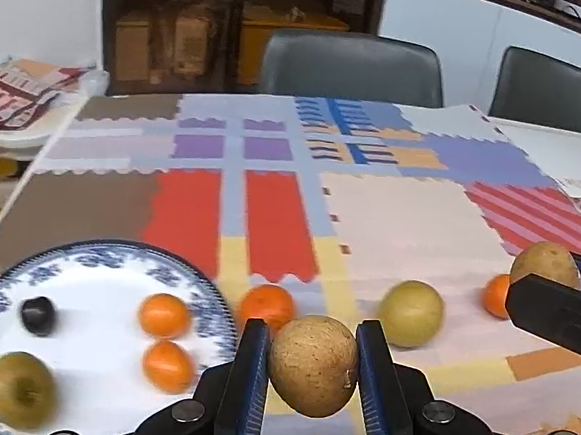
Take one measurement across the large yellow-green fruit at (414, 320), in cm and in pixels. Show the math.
Actual size ≈ 4.7 cm
Endpoints: (399, 283), (424, 343)
Size in the image = √((424 - 399)² + (343 - 283)²) = 65 px
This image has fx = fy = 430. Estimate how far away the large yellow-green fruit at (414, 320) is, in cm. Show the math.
Depth = focal length × actual size / size in the image = 430 × 4.7 / 65 = 31.1 cm
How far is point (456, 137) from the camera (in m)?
0.663
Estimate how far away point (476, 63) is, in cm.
123.0
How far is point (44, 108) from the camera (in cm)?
108.4
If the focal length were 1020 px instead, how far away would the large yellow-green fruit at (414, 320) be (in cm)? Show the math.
Depth = focal length × actual size / size in the image = 1020 × 4.7 / 65 = 73.8 cm
